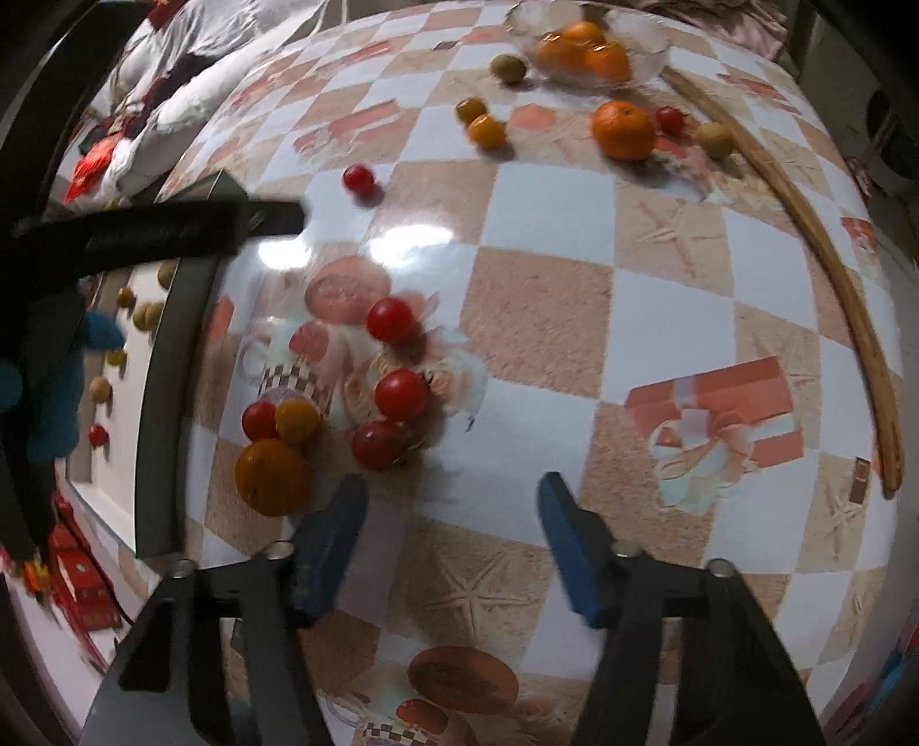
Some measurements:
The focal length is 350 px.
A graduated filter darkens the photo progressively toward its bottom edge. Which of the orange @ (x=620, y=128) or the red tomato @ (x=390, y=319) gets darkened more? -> the red tomato
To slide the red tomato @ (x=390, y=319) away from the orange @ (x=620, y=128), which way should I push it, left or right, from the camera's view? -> left
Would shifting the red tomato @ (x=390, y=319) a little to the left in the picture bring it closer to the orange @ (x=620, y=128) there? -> no
